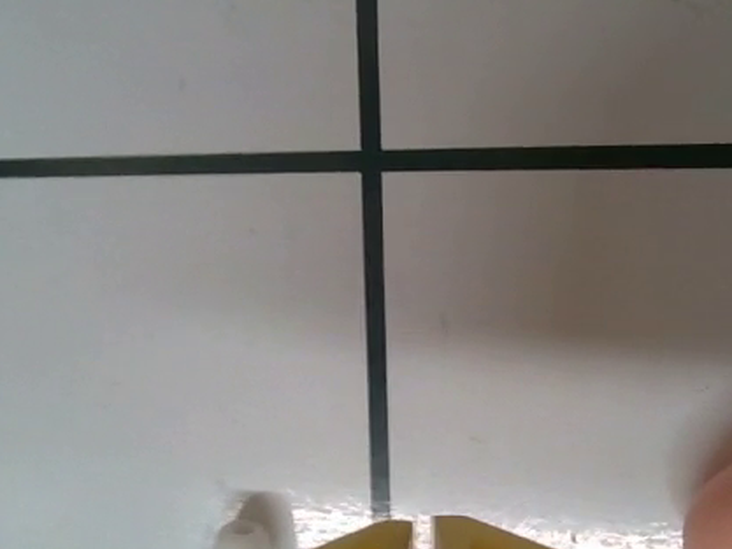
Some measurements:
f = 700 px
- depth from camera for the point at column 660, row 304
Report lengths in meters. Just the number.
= 0.116
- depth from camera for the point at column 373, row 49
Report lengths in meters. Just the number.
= 0.124
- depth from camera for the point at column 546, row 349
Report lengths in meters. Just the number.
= 0.123
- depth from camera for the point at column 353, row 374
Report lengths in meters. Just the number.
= 0.135
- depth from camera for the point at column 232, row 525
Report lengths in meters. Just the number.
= 0.149
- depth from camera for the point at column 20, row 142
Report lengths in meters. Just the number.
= 0.148
